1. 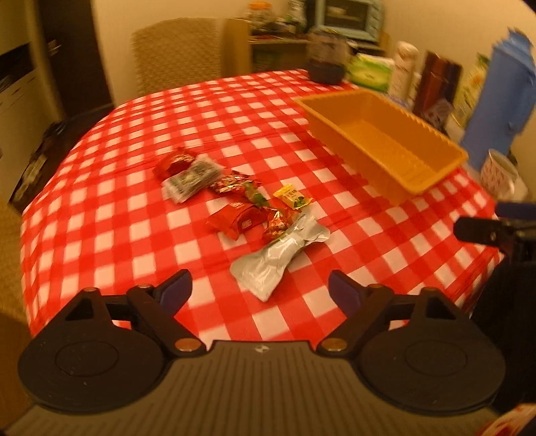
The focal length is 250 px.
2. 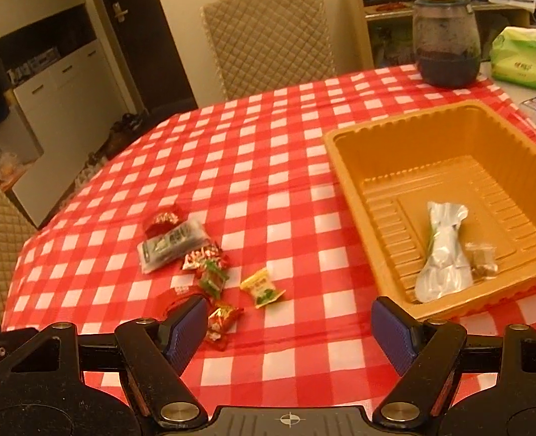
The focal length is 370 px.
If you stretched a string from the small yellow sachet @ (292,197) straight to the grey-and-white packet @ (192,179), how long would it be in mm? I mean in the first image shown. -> 135 millimeters.
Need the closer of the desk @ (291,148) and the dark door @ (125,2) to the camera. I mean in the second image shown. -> The desk.
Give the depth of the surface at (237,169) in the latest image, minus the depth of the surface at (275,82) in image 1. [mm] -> -89 millimeters.
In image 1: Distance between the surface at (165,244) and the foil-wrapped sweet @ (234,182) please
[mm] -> 120 millimeters.
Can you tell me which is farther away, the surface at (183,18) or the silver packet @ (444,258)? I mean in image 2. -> The surface at (183,18).
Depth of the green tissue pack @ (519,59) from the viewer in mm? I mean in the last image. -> 523 millimeters.
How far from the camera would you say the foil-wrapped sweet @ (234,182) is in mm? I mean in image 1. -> 331 millimeters.
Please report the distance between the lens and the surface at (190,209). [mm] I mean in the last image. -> 500 millimeters.
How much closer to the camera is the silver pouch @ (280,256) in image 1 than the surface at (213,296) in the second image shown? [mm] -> 103 millimeters.
